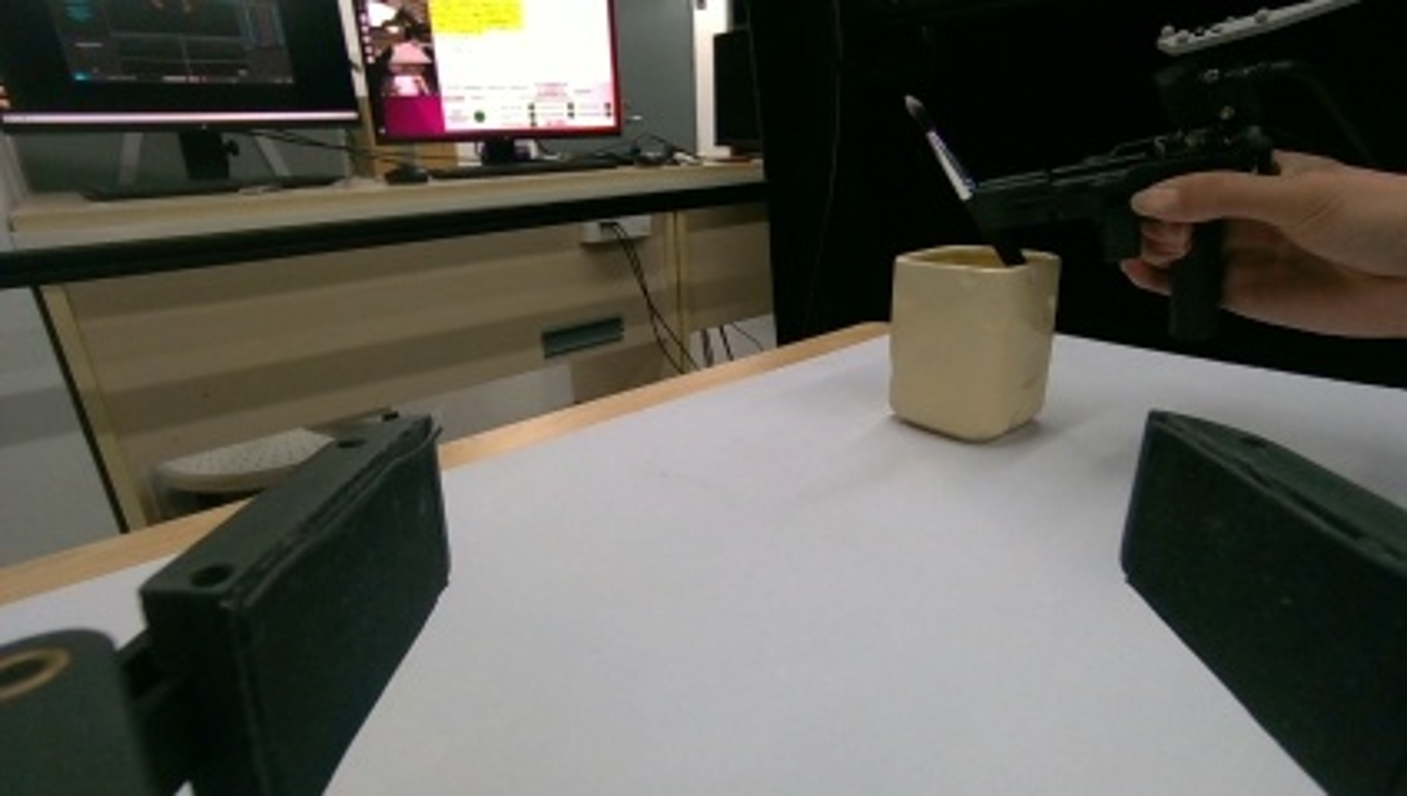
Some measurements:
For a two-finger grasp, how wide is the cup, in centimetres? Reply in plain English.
roughly 9.7 cm
